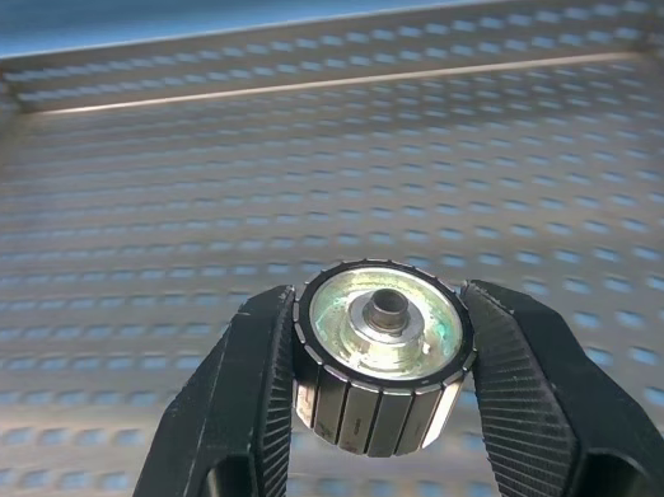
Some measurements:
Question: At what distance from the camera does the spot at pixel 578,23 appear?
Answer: 29.8 centimetres.

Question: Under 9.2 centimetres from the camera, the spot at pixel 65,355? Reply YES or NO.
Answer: NO.

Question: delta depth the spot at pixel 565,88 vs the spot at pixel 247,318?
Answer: 21.2 centimetres.

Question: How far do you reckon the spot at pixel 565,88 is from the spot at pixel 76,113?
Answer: 31.8 centimetres.

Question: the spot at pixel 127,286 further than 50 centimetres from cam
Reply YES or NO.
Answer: NO.

